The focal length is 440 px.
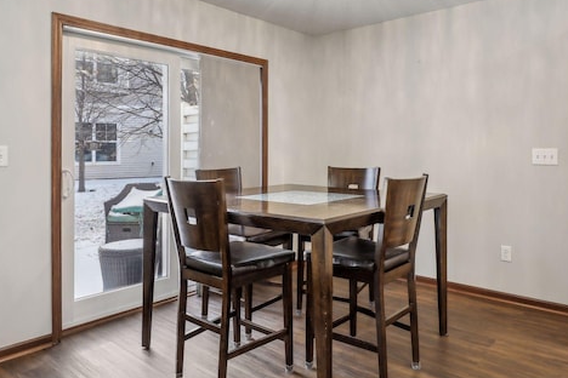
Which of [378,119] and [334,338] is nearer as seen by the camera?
[334,338]

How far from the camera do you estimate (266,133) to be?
4.15 meters

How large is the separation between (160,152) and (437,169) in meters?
2.30

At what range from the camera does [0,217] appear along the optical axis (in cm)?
253

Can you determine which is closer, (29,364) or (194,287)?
(29,364)

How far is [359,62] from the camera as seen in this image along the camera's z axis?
13.9ft

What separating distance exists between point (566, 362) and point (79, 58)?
3453mm

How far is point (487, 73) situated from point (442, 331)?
2019 mm

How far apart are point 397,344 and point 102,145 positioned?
233cm

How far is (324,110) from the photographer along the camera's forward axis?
15.0ft

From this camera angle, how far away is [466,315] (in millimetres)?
3148

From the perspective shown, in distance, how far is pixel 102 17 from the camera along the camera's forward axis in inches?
114

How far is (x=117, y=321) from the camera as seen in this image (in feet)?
10.2

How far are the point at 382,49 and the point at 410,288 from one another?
2.52 m

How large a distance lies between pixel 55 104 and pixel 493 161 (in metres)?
3.15

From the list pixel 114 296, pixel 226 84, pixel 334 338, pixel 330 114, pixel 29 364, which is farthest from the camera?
pixel 330 114

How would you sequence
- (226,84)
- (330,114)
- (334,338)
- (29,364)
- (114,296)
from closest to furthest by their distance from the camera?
(334,338), (29,364), (114,296), (226,84), (330,114)

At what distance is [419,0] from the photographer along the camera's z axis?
342 cm

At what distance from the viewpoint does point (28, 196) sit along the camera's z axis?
8.65 feet

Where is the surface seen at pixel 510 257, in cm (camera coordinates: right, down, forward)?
(175, 53, 342)

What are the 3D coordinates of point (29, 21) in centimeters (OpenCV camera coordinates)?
(-149, -99, 257)

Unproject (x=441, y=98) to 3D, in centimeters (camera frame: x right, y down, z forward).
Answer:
(134, -77, 370)

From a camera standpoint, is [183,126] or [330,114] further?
[330,114]
